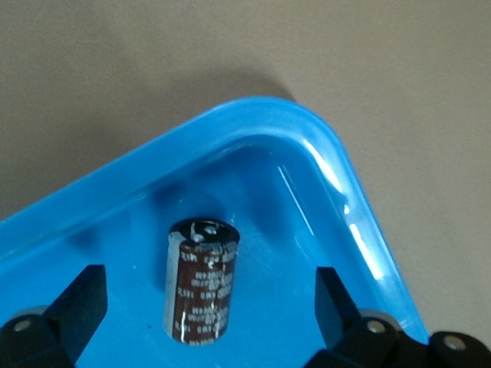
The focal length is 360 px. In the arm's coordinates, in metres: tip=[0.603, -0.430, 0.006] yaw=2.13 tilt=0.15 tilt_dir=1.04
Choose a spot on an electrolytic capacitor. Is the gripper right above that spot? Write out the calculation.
Electrolytic capacitor: at (204, 282)
Going straight down, the gripper lands at: (210, 286)
Offset right in the picture ≈ -0.003 m
Offset up in the picture ≈ 0.015 m
Picture right, in the arm's axes = (cos(yaw), sin(yaw)) = (cos(2.13), sin(2.13)) = (-0.531, 0.848)
Picture up, in the arm's axes = (-sin(yaw), cos(yaw)) = (-0.848, -0.531)
Move = offset right × picture right + offset up × picture up = -0.003 × (-0.531, 0.848) + 0.015 × (-0.848, -0.531) = (-0.011, -0.011) m
Goal = tip + move = (0.603, -0.430) + (-0.011, -0.011) = (0.592, -0.441) m
Length of the move = √((-0.011)² + (-0.011)²) = 0.016 m
Lined up (within 0.02 m)? 0.016 < 0.02, so yes
